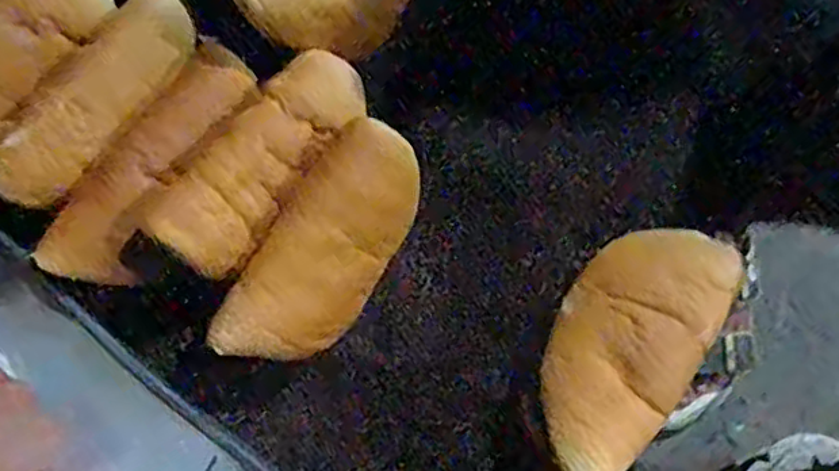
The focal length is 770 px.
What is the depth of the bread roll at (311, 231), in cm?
42.5
